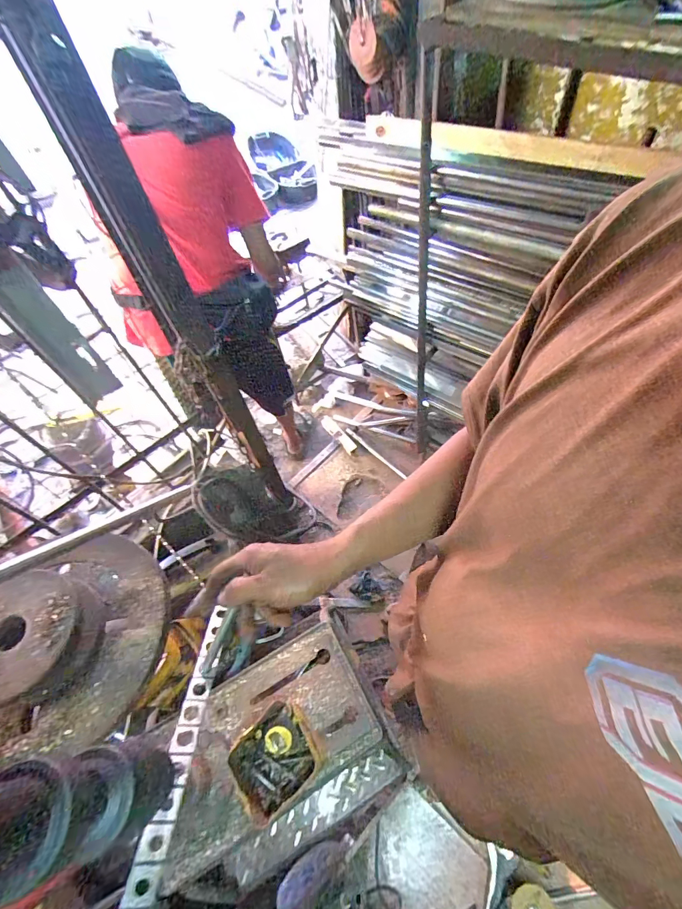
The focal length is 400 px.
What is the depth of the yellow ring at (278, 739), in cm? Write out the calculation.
Endpoints: (277, 725), (277, 757)
Physical span ~ 5.1 cm
Span in the image = 757 - 725 = 32 px
Depth = focal length * physical span / span in the image = 400 * 5.1 / 32 = 63.7 cm
